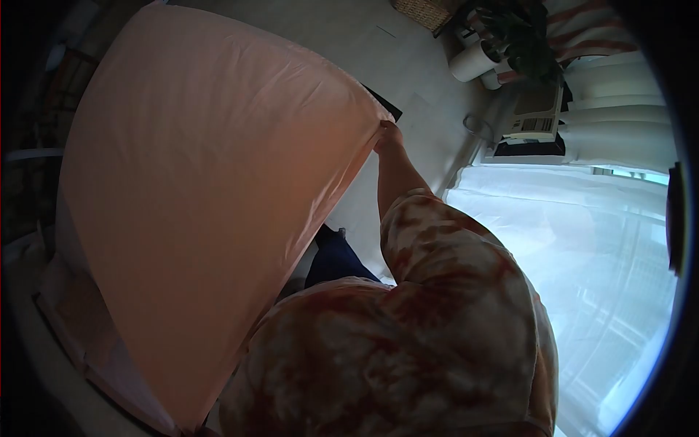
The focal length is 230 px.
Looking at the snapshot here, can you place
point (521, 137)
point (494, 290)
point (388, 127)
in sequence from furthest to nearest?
point (521, 137)
point (388, 127)
point (494, 290)

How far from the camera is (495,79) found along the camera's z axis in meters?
1.012

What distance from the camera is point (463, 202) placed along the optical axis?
3.278ft

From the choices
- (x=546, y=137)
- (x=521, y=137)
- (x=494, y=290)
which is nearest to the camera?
(x=494, y=290)

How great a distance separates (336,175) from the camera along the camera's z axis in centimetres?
49.6

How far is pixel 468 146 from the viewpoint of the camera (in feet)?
4.015

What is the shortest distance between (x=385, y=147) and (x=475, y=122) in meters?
1.161

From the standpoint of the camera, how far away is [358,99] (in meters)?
0.594

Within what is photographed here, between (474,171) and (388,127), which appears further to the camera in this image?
(474,171)

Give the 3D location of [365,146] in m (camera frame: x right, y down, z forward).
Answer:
(0.055, -0.177, 0.522)

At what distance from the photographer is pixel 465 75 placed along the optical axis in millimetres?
1065

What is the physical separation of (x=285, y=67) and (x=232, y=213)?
0.464m

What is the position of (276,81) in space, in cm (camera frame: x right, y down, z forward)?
(-19.8, -41.1, 55.8)

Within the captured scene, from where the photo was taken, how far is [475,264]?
0.518ft

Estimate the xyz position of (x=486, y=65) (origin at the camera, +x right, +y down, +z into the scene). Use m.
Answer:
(0.880, -0.947, 0.917)

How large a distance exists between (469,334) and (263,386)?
19.4 cm

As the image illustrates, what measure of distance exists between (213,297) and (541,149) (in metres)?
1.428

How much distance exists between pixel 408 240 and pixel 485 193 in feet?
2.907

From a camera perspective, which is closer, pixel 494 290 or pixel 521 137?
pixel 494 290

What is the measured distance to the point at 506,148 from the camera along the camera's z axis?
3.296 ft

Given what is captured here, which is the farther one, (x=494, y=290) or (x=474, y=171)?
(x=474, y=171)

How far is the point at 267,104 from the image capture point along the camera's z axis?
564 mm

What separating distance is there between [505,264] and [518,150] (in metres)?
1.196
